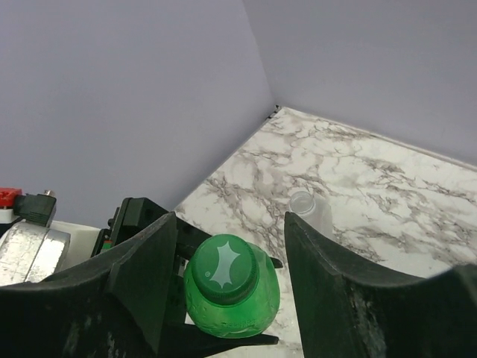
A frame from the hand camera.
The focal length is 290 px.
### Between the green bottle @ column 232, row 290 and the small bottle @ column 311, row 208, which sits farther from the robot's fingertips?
The small bottle

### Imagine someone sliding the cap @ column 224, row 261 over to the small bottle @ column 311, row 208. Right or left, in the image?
Right

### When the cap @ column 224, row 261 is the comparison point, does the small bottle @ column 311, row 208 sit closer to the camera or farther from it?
Farther

